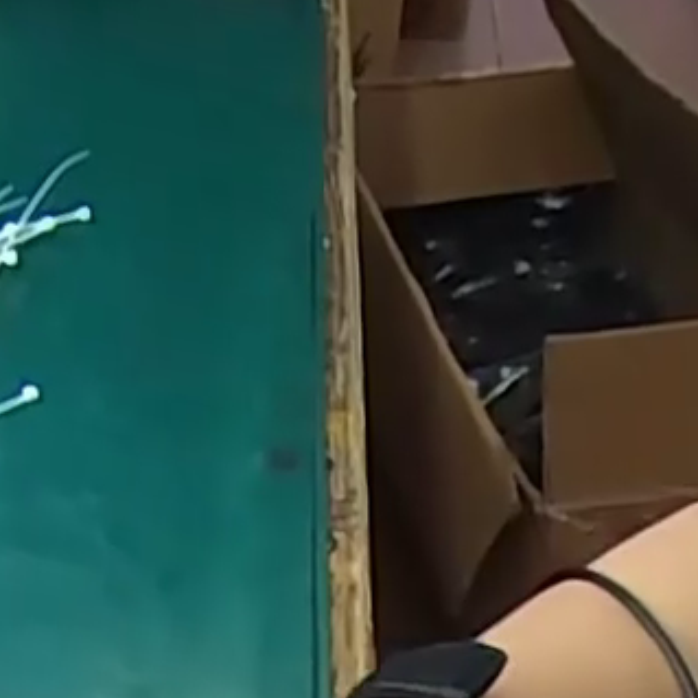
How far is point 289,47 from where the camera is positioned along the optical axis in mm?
610

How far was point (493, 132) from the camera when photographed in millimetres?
1399

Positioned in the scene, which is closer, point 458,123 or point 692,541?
point 692,541

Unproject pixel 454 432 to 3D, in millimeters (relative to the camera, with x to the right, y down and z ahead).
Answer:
(87, 69, 1104)

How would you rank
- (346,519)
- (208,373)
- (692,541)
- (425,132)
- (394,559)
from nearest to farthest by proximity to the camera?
(692,541), (346,519), (208,373), (394,559), (425,132)

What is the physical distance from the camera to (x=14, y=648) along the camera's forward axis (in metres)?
0.392

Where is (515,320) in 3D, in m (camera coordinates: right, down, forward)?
(0.173, -0.030, 1.394)

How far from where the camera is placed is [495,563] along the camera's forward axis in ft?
3.382

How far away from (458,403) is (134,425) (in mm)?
674

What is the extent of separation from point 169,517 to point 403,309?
700mm

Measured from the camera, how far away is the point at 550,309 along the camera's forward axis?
1.432m

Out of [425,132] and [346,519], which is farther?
[425,132]

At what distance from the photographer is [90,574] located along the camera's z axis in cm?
40.5

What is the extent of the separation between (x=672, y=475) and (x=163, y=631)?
709 mm

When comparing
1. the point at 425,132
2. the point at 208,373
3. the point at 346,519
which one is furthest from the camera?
the point at 425,132

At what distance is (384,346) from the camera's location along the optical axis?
1084 millimetres

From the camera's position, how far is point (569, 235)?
4.797ft

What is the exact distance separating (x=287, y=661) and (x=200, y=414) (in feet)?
0.343

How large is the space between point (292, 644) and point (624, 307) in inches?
42.72

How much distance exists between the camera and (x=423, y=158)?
1.365 m

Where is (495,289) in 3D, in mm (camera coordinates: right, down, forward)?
(155, -62, 1412)

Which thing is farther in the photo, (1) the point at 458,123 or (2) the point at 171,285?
(1) the point at 458,123

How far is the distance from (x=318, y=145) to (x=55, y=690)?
271mm
